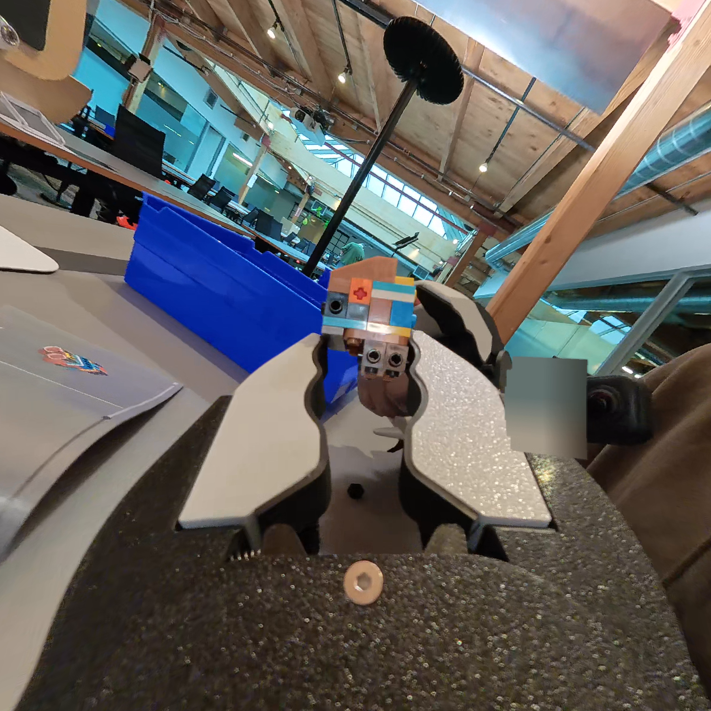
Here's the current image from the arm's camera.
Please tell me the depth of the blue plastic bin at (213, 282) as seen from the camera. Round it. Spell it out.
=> fourteen inches
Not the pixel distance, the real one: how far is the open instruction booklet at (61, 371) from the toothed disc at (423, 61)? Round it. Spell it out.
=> seventy-one inches
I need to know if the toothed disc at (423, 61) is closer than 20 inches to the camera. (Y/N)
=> N
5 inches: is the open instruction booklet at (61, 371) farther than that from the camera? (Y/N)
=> Y
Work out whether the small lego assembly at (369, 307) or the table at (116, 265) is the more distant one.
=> the table
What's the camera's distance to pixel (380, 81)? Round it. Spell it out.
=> one hundred seventy-four inches
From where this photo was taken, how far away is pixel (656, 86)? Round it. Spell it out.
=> fifty-eight inches
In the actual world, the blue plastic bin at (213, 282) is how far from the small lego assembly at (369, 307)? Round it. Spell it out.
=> eleven inches
